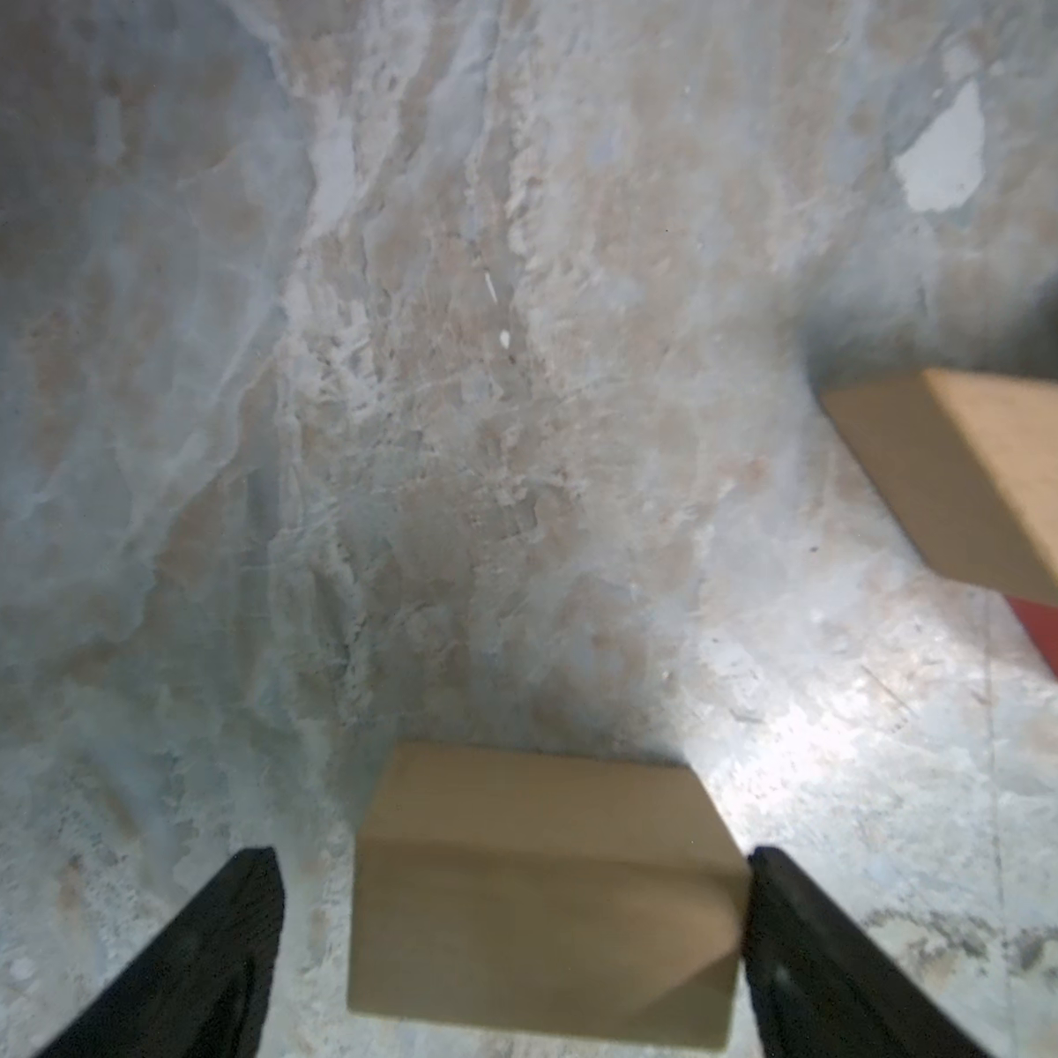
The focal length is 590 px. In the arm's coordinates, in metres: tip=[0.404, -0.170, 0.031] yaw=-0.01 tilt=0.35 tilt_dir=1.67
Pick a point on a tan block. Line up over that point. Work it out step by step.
Tan block: pixel (553, 879)
Where the gripper would land: (504, 875)
Error right in the picture ~ 0.007 m
Error up in the picture ~ 0.005 m
Picture right, in the arm's axes = (cos(yaw), sin(yaw)) = (cos(-0.01), sin(-0.01)) = (1.000, -0.010)
Picture up, in the arm's axes = (-sin(yaw), cos(yaw)) = (0.010, 1.000)
Move = error right * picture right + error up * picture up = 0.007 * (1.000, -0.010) + 0.005 * (0.010, 1.000) = (0.007, 0.005) m
New position = tip + move = (0.404, -0.170) + (0.007, 0.005) = (0.411, -0.165) m
Length of the move = sqrt(0.007**2 + 0.005**2) = 0.009 m
Lined up to begin with (within 0.02 m)? 0.009 < 0.02, so yes
